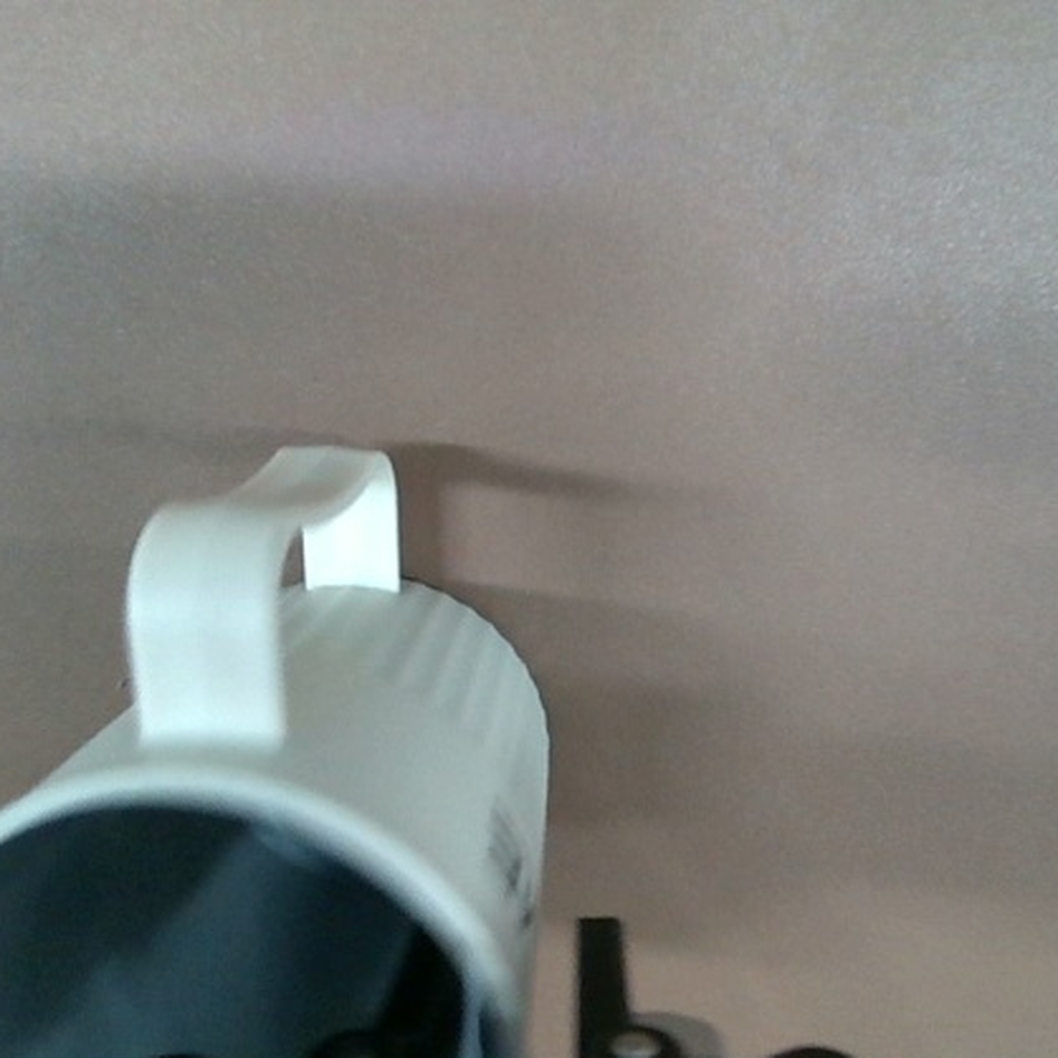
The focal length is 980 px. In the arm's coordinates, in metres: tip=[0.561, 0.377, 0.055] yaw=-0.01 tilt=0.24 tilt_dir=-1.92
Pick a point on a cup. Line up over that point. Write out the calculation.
Cup: at (348, 760)
Going straight down, the gripper lands at: (518, 967)
Gap right in the image ≈ -0.019 m
Gap up in the image ≈ 0.047 m
Image right, in the arm's axes = (cos(yaw), sin(yaw)) = (cos(-0.01), sin(-0.01)) = (1.000, -0.010)
Image up, in the arm's axes = (-sin(yaw), cos(yaw)) = (0.010, 1.000)
Move = gap right * image right + gap up * image up = -0.019 * (1.000, -0.010) + 0.047 * (0.010, 1.000) = (-0.019, 0.047) m
New position = tip + move = (0.561, 0.377) + (-0.019, 0.047) = (0.542, 0.424) m
Distance to move = sqrt((-0.019)^2 + 0.047^2) = 0.051 m
Lined up before the move (within 0.02 m)? 0.051 >= 0.02, so no
